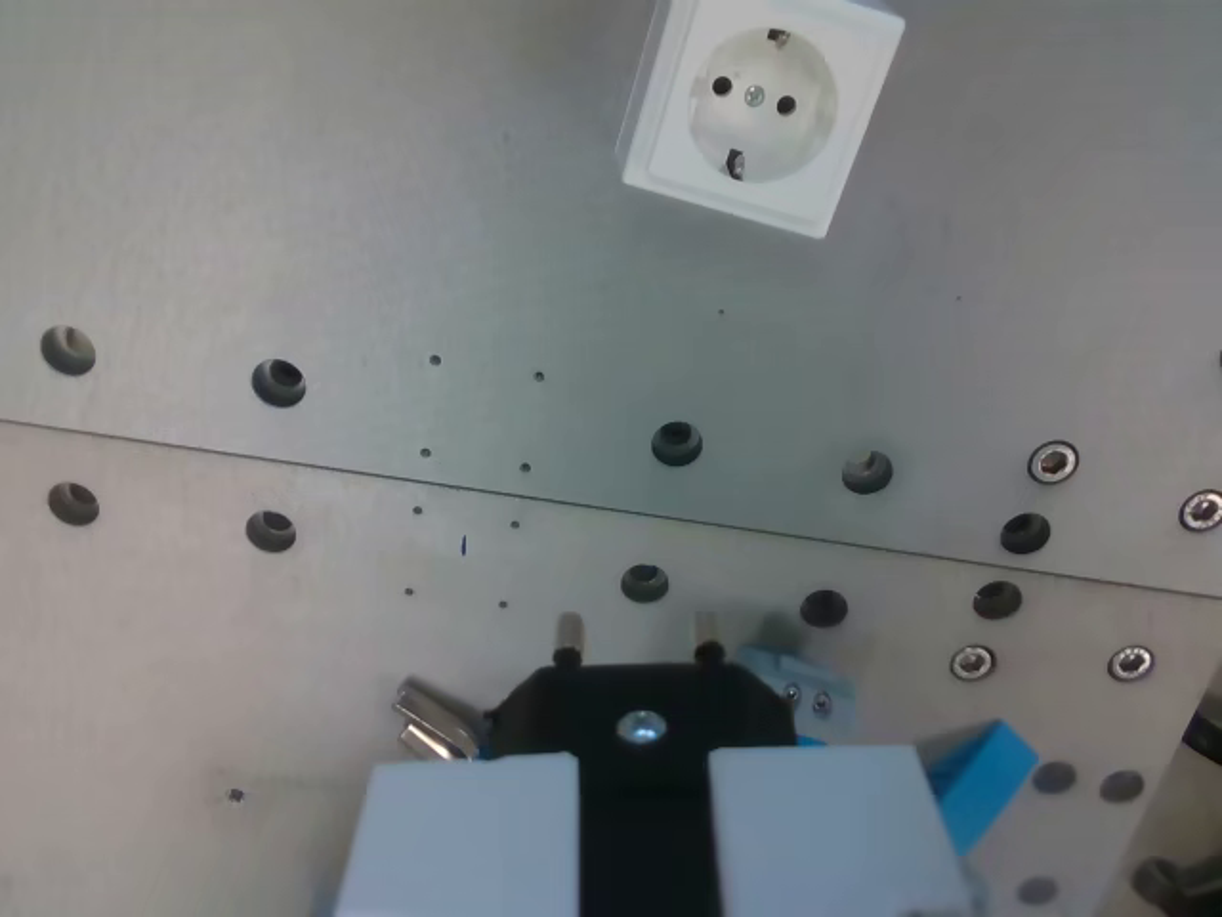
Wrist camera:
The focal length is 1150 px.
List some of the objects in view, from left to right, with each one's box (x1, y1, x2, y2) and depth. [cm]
- white power socket: [619, 0, 903, 237], 32.5 cm
- light blue bracket: [733, 646, 855, 745], 43.3 cm
- blue plastic part: [926, 720, 1039, 856], 47.4 cm
- metal screw: [951, 646, 995, 682], 46.0 cm
- metal screw: [1027, 441, 1079, 485], 41.6 cm
- metal screw: [1107, 646, 1155, 682], 46.0 cm

